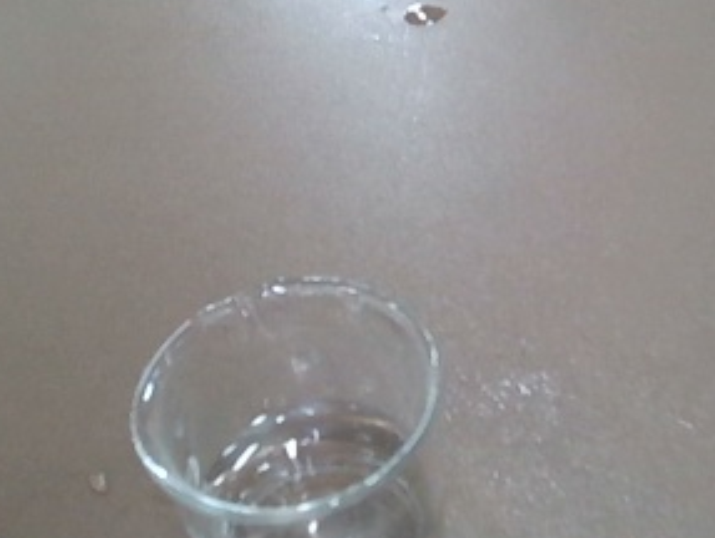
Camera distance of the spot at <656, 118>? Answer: 290 millimetres
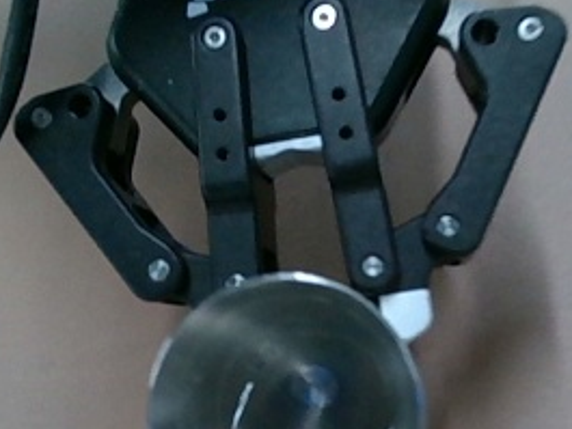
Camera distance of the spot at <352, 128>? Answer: 182 millimetres
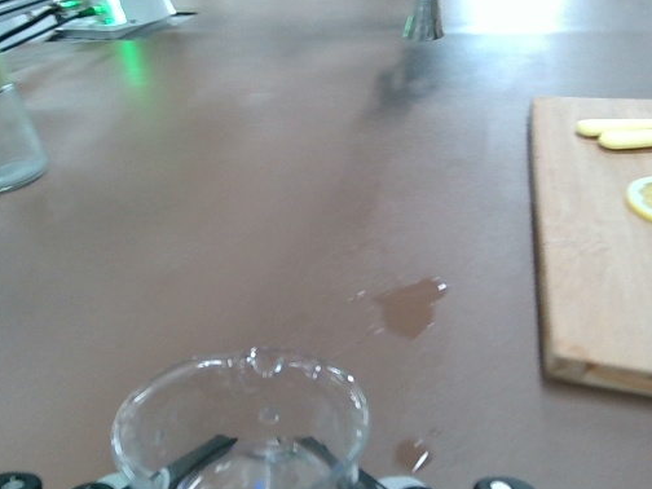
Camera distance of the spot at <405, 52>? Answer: 686 millimetres
